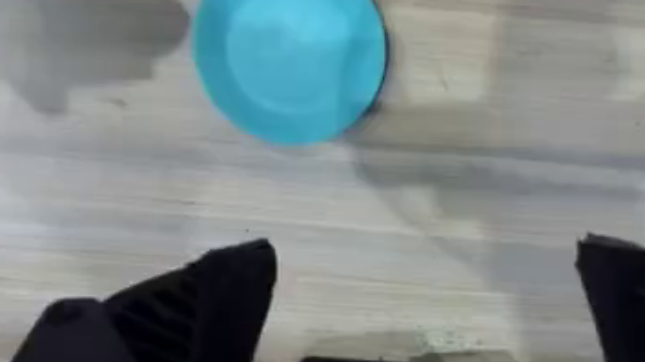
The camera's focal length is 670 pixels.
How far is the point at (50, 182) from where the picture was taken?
Looks like 45.9 cm.
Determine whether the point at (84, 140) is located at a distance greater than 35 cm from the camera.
yes
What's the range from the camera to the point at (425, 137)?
Around 41.7 cm.
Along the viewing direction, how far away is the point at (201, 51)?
Looks like 41.6 cm.
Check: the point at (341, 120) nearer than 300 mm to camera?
no
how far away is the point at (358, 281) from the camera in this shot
It's roughly 45.0 cm from the lens.
